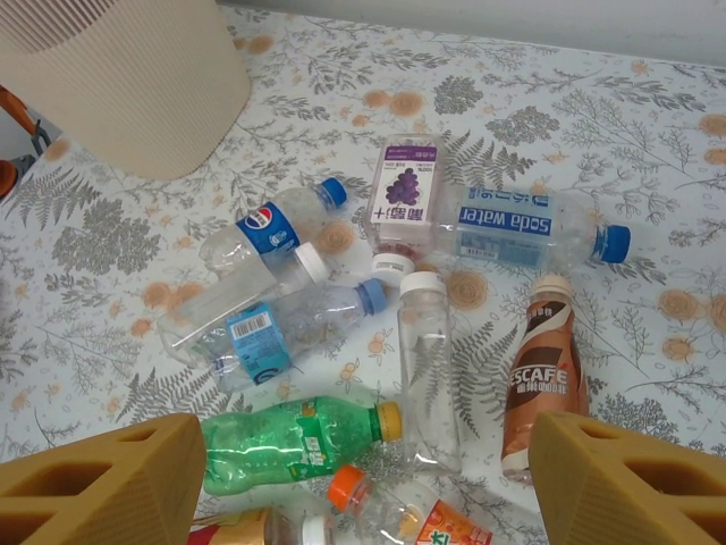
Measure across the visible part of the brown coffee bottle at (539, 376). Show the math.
True size ≈ 5.1 cm
Opposite edges: (510, 374), (584, 380)
Size in pixels = √((584 - 510)² + (380 - 374)²) = 74 px
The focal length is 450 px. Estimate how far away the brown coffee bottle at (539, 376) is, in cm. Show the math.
Distance = focal length × true size / size in pixels = 450 × 5.1 / 74 = 31.0 cm
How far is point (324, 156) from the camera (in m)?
0.53
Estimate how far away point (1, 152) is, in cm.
66.7
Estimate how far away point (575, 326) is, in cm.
38.2
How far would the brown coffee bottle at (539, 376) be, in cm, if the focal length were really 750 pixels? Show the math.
Distance = focal length × true size / size in pixels = 750 × 5.1 / 74 = 51.7 cm
